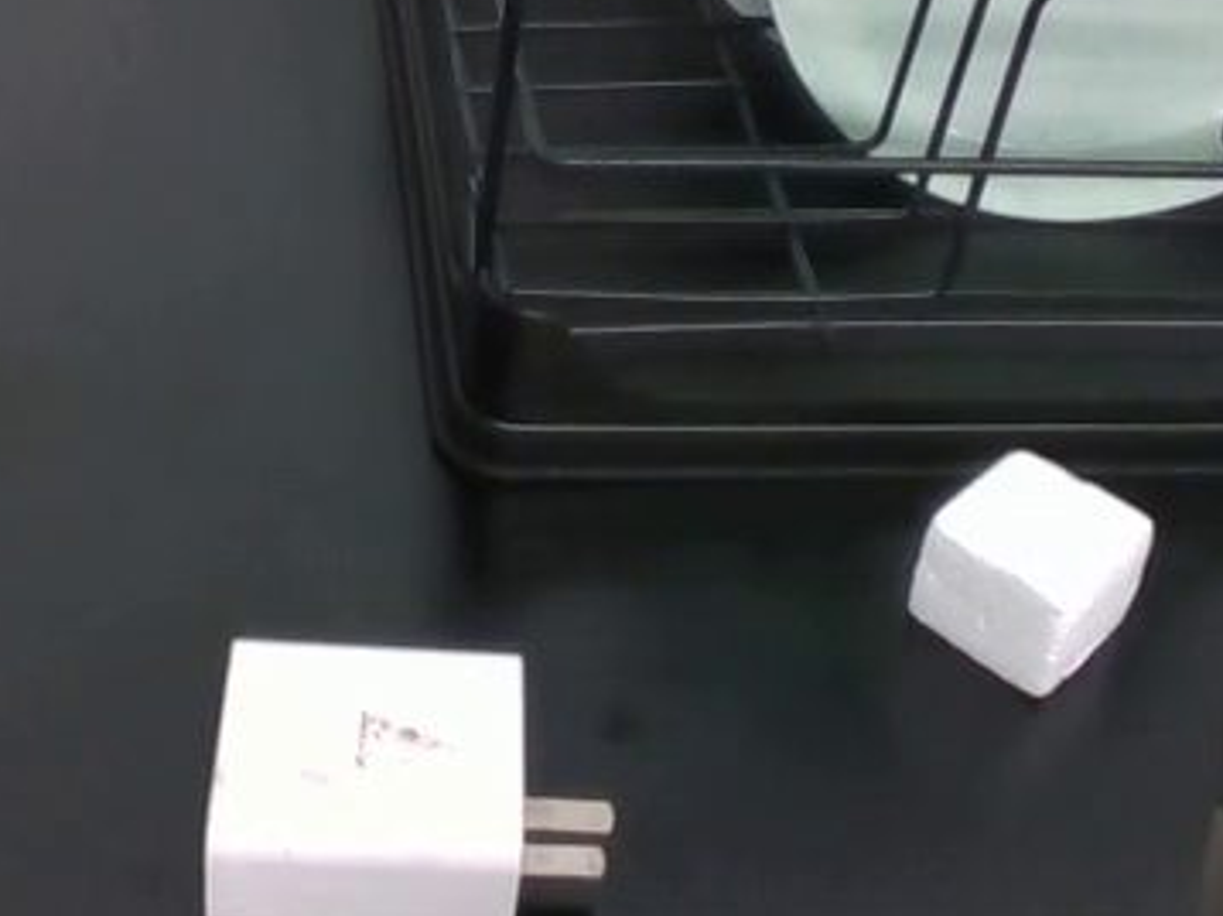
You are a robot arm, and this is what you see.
Question: The white cube @ (1033, 562) and the white plug adapter @ (374, 811): which of them is farther from the lens? Reply in plain English.
Answer: It would be the white cube.

Question: narrower than 0.1 m, the white cube @ (1033, 562)? (yes/no)
Answer: yes

Question: How far is it from the white plug adapter @ (374, 811) over to the white cube @ (1033, 562)? Round it. Reply in plain English.
Answer: My estimate is 0.15 m.

